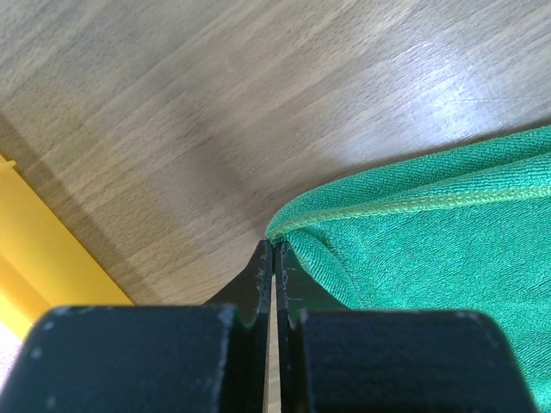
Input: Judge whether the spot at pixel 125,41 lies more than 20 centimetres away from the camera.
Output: No.
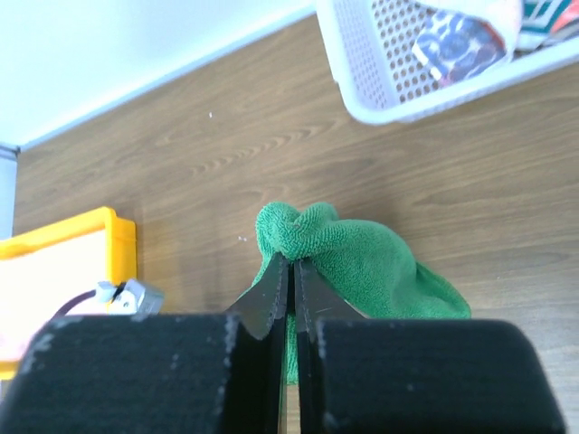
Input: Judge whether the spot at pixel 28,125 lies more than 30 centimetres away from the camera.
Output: Yes.
